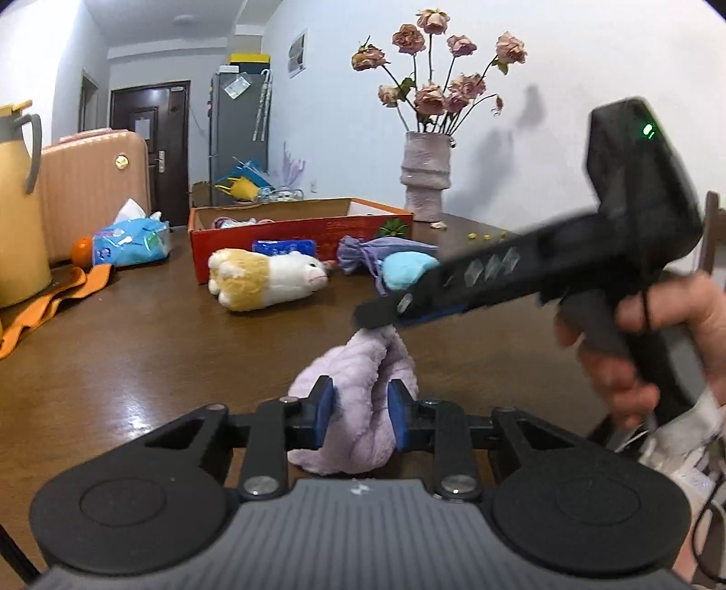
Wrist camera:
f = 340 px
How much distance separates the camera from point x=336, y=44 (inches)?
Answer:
60.3 in.
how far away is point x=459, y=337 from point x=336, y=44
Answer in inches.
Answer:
77.4 in.
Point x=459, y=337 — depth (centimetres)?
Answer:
31.6 cm.
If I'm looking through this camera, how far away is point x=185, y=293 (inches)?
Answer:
14.9 in.
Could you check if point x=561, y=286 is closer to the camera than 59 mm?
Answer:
No.
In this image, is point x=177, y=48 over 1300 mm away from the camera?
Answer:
Yes.
